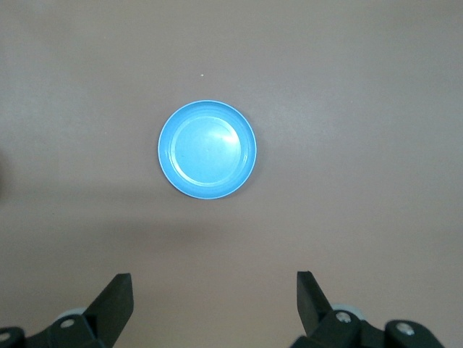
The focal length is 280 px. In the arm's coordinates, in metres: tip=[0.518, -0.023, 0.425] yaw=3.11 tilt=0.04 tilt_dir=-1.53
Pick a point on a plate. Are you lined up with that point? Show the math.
Plate: at (206, 146)
Going straight down, the gripper lands at: (226, 189)
Offset right in the image: about -0.040 m
Offset up in the image: about 0.088 m
Image right, in the arm's axes = (cos(yaw), sin(yaw)) = (cos(3.11), sin(3.11)) = (-1.000, 0.032)
Image up, in the arm's axes = (-sin(yaw), cos(yaw)) = (-0.032, -1.000)
Move = offset right * image right + offset up * image up = -0.040 * (-1.000, 0.032) + 0.088 * (-0.032, -1.000) = (0.037, -0.089) m
Target = tip + move = (0.518, -0.023) + (0.037, -0.089) = (0.555, -0.112) m
Length of the move = sqrt(0.037^2 + (-0.089)^2) = 0.096 m
Lined up (within 0.02 m)? 0.096 >= 0.02, so no
